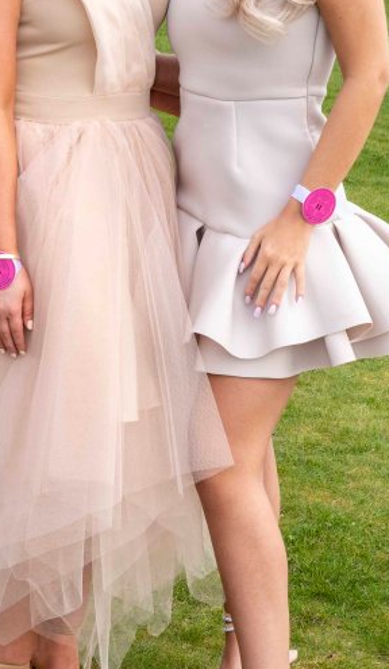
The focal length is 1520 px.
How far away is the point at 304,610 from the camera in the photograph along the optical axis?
3.78 m

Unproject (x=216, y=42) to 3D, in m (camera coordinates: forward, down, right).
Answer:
(2.73, -0.53, 0.04)

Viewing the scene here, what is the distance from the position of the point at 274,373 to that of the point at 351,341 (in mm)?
190

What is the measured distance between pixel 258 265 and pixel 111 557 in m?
0.64

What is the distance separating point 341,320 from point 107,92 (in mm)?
638

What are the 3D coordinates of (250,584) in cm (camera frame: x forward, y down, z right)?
(287, 47, 10)

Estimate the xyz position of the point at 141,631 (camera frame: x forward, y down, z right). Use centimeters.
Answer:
(370, 71, -13)

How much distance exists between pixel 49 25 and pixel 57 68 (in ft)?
0.30

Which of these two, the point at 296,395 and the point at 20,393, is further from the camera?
the point at 296,395

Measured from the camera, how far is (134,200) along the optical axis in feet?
9.41

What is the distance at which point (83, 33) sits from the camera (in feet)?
9.31

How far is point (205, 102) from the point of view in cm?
280

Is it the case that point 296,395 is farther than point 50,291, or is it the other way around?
point 296,395

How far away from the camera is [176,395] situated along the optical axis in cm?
283

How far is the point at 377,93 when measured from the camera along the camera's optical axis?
2694 millimetres

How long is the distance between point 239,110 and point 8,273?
521mm

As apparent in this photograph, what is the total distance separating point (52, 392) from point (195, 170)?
50cm

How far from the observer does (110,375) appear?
2.79 meters

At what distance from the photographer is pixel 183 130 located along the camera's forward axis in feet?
9.49

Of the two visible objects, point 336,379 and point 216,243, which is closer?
point 216,243

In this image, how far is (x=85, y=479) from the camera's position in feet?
9.10
